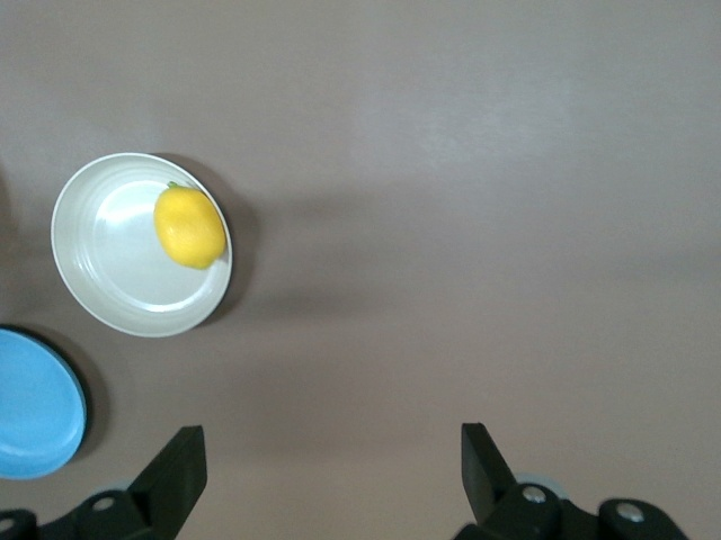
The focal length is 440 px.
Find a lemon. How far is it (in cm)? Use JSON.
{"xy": [189, 225], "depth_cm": 39.7}
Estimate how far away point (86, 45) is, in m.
0.438
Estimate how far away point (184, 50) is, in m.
0.431
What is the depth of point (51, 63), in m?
0.444
